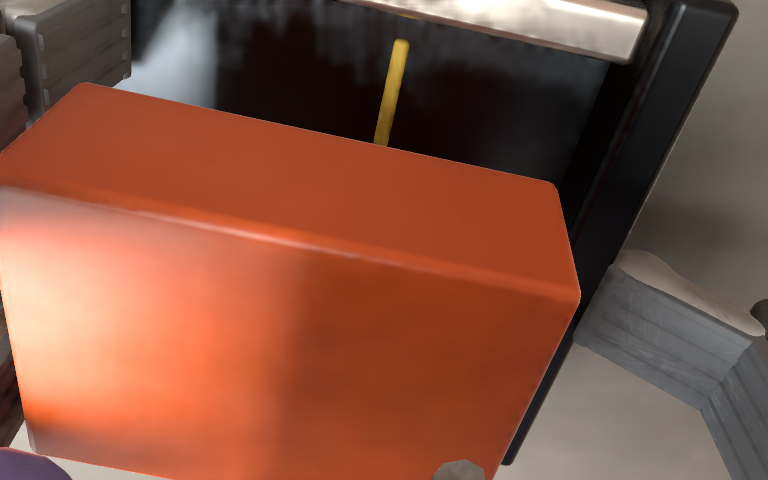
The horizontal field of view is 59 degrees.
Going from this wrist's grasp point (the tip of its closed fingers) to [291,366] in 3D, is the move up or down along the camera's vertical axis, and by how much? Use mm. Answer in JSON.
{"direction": "down", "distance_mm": 29}

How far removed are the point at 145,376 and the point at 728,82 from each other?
0.130m

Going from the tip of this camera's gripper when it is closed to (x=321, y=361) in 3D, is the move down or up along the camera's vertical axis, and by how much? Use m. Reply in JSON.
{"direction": "down", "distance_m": 0.028}

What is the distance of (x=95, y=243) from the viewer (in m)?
0.090

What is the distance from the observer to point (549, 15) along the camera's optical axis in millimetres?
113

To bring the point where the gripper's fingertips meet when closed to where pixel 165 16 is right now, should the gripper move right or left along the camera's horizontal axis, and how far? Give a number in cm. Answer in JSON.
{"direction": "left", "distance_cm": 4.3}

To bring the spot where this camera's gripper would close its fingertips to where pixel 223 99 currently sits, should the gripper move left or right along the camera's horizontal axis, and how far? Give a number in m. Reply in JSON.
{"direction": "left", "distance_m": 0.033}

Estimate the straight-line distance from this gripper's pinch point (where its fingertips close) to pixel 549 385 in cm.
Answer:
5.8

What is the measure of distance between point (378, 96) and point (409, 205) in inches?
1.90

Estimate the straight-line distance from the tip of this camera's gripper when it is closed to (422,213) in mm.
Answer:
58

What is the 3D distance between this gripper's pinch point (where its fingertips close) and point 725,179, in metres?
0.080

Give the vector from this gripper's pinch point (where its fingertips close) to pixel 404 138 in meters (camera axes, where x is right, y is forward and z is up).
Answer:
(0.004, -0.010, 0.011)

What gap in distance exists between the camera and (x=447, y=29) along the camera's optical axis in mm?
130

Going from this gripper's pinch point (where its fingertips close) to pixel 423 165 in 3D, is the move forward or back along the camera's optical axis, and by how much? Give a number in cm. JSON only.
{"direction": "back", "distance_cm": 4.6}

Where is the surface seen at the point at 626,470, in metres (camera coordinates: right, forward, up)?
(0.080, 0.224, -0.076)

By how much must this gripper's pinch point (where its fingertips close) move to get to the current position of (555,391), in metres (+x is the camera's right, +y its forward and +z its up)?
(0.052, 0.051, -0.056)

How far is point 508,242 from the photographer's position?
9.5cm

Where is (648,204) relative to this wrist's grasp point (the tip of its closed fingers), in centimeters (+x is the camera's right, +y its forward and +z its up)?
(6.4, 1.1, -0.2)

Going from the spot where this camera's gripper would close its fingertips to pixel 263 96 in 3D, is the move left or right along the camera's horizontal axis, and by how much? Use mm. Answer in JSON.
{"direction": "left", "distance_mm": 25}

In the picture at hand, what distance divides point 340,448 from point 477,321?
36 mm
